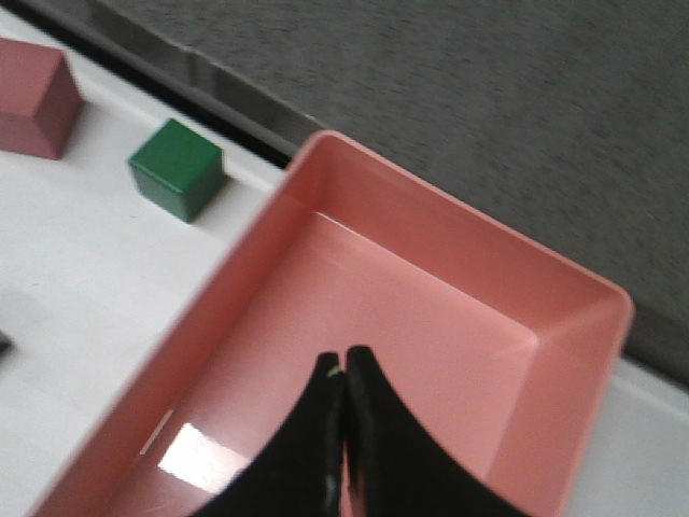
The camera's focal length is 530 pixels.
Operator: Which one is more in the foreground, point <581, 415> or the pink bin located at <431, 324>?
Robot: point <581, 415>
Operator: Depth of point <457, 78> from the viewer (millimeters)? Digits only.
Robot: 400
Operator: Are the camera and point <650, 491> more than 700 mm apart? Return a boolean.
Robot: False
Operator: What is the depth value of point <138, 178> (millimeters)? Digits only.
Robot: 396
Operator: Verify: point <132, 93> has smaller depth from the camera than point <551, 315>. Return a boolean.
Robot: False
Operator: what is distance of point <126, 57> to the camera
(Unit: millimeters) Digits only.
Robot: 454
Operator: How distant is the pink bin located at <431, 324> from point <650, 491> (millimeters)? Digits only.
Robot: 203
